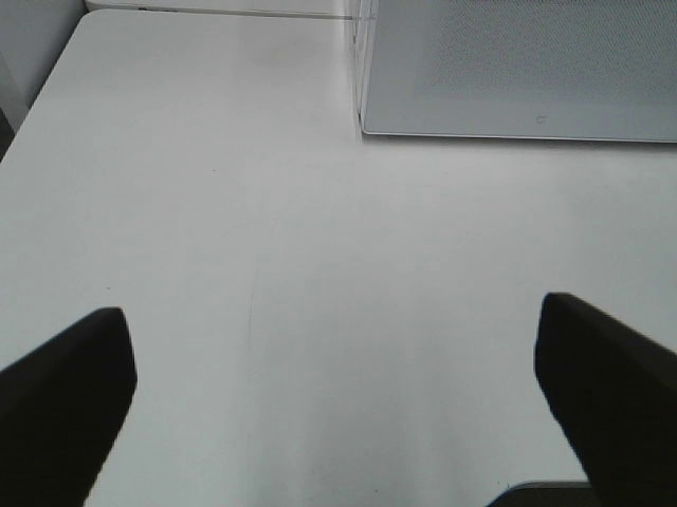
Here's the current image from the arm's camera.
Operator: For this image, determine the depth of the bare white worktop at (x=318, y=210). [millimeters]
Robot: 474 mm
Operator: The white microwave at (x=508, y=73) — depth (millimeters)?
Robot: 470 mm
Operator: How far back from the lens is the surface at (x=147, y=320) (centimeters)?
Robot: 39.4 cm
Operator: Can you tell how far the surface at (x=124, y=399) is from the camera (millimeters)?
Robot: 115 mm
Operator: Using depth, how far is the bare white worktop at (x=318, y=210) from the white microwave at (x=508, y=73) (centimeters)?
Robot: 20.9 cm
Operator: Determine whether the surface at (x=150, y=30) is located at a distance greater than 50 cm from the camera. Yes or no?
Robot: yes
